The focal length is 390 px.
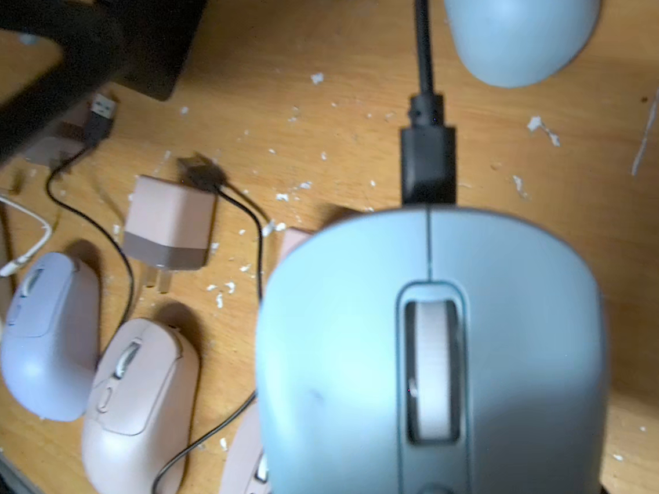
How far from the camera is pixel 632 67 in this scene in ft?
0.41

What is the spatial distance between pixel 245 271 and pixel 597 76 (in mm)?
199

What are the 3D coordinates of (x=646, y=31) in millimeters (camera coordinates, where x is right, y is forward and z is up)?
(118, 124, 77)

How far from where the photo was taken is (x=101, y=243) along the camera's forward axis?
32.2cm

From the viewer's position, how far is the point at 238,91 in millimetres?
249

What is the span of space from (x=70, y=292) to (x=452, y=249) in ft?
1.02

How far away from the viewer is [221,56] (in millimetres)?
259

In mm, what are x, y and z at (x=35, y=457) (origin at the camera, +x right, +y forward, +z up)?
(-218, 362, -152)

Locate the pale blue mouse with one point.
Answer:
(432,388)

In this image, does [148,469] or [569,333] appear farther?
[148,469]

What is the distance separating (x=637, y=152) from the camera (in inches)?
4.89

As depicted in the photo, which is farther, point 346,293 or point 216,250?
point 216,250

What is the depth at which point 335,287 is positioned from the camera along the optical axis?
6.2cm

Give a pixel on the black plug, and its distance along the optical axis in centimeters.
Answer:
(427, 166), 6.9 centimeters

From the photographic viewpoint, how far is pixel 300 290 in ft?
0.21

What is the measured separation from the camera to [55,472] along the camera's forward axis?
0.34 metres

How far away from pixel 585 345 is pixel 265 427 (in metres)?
0.05

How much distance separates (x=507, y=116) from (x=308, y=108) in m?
0.11

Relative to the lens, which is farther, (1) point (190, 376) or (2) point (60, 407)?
(2) point (60, 407)
